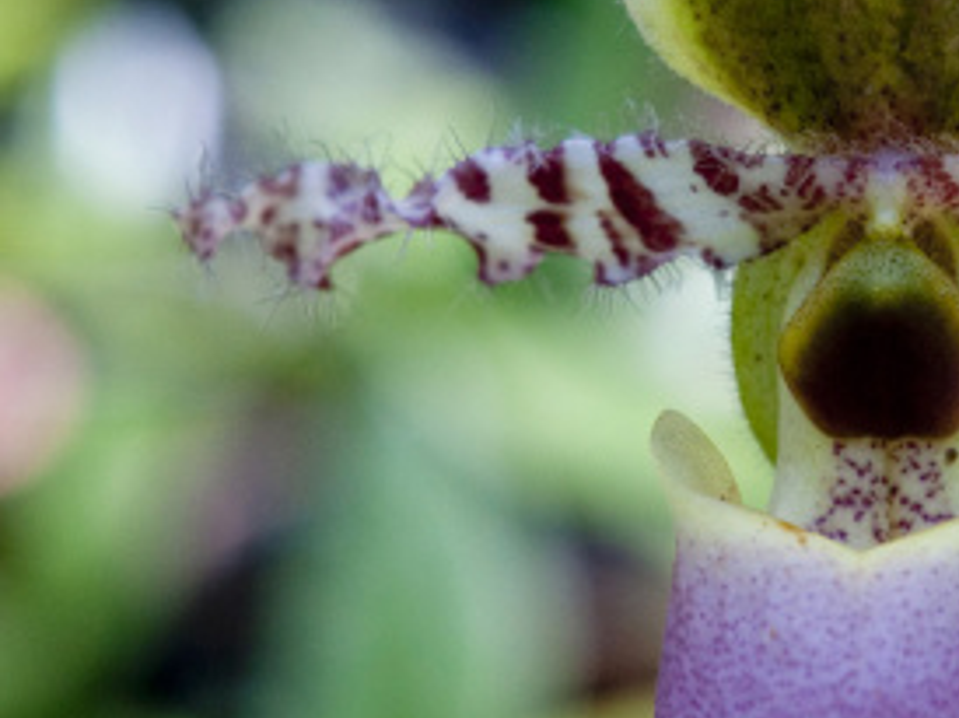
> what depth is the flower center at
174 millimeters.
